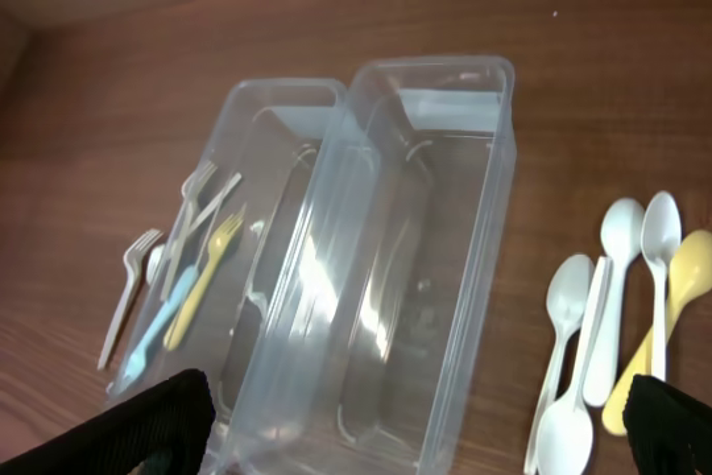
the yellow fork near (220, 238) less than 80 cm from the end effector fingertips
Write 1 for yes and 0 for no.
1
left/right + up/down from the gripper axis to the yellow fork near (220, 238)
21.5 cm to the left, 12.1 cm down
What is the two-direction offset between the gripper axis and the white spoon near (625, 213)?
15.7 cm to the right, 4.8 cm down
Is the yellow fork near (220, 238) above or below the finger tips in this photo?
above
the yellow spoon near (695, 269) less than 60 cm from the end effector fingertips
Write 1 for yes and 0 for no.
1
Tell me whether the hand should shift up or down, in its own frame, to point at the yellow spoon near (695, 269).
down
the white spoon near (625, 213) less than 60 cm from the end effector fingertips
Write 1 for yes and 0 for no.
1
